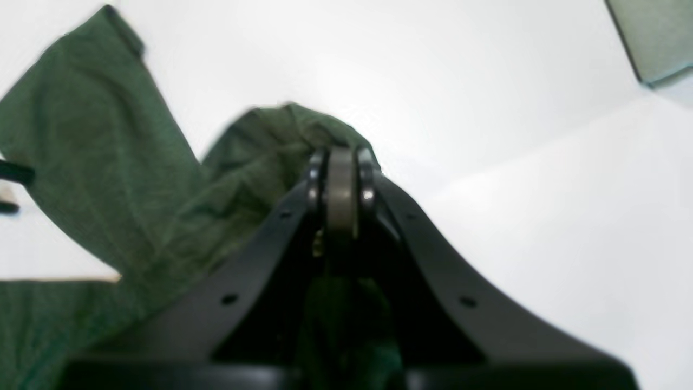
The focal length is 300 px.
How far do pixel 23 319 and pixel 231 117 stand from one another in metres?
0.15

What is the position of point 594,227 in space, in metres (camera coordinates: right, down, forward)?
(0.163, 0.021, 0.194)

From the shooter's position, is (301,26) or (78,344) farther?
(301,26)

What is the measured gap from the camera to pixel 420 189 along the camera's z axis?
186mm

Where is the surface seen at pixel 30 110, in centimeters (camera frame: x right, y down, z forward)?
(-17.2, -4.6, 15.8)

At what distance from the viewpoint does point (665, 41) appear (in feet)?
0.64

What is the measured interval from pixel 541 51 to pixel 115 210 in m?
0.29

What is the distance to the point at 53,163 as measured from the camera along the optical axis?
153mm

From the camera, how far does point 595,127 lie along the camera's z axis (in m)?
0.20

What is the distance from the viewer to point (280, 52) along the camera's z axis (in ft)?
0.63

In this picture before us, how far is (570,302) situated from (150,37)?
31.3 centimetres

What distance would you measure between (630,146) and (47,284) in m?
0.37

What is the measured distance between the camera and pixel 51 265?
0.516ft

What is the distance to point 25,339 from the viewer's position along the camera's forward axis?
144 millimetres

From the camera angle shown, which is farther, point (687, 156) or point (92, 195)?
point (687, 156)

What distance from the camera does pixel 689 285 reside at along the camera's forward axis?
0.20m

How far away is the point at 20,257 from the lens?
157 mm

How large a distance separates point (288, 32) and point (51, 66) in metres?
0.14

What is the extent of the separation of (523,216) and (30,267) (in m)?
0.29

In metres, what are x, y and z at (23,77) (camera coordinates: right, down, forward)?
(-0.188, -0.068, 0.169)
